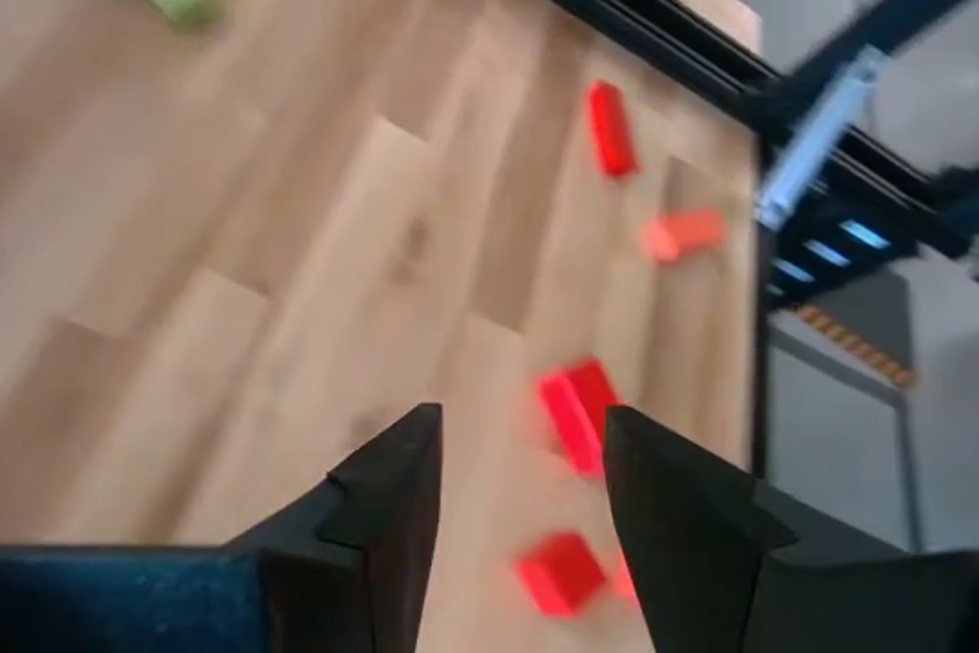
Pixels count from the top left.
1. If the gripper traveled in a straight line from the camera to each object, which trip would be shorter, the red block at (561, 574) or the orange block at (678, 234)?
the red block
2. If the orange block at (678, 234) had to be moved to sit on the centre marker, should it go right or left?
left
